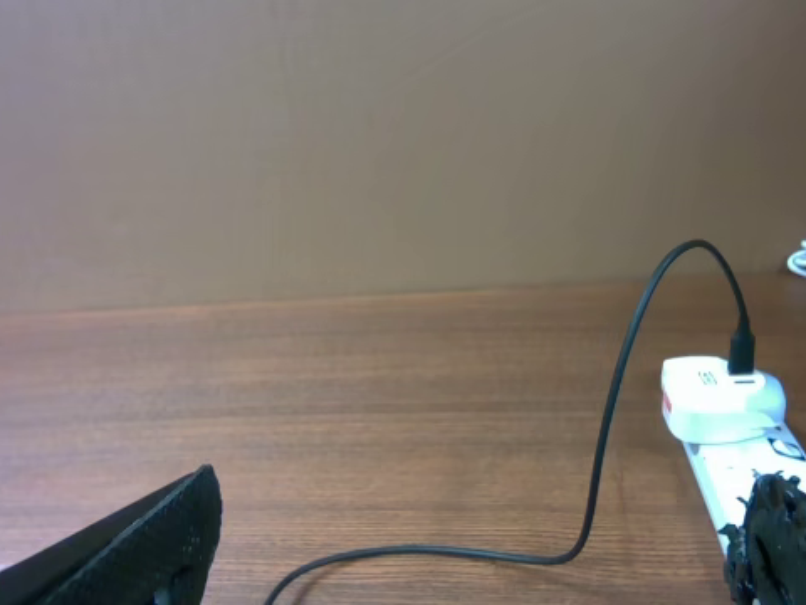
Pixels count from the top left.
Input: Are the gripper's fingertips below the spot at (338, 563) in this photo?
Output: no
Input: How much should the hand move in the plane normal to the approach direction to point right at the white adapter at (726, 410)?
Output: 14.4 cm to the right, 12.4 cm down
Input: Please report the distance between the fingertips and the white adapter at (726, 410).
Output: ~27.4 cm
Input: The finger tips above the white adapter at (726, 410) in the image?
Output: no
